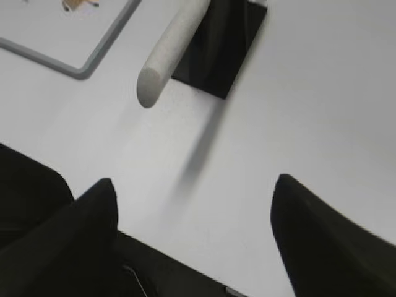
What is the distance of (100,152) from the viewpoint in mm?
344

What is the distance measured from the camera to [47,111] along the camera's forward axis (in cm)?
36.1

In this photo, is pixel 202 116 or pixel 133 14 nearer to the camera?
pixel 202 116

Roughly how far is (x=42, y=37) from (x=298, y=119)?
0.340 metres

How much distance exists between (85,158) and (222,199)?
15.9cm

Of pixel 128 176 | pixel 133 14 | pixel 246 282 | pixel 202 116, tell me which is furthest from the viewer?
pixel 133 14

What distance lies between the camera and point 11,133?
0.348 metres

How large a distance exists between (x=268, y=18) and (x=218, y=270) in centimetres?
33.1

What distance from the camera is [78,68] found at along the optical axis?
0.375m

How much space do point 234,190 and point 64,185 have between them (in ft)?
0.602

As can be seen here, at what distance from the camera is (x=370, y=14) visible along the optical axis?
434mm

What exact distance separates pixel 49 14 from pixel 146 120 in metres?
0.203

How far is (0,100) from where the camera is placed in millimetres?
363

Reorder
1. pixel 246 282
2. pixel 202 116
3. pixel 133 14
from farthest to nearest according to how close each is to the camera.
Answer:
pixel 133 14 > pixel 202 116 > pixel 246 282

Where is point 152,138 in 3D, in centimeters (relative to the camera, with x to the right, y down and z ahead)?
(-5.4, 0.2, 35.2)

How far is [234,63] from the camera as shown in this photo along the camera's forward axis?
39.1cm

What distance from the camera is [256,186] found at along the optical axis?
1.099 ft

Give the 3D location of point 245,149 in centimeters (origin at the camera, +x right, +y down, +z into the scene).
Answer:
(5.4, 1.4, 35.2)

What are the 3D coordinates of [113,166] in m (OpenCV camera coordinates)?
(-0.094, 0.033, 0.338)

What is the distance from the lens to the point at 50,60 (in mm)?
379

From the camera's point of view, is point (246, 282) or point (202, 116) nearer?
point (246, 282)

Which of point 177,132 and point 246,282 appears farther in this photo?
point 177,132

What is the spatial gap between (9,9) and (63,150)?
220 mm
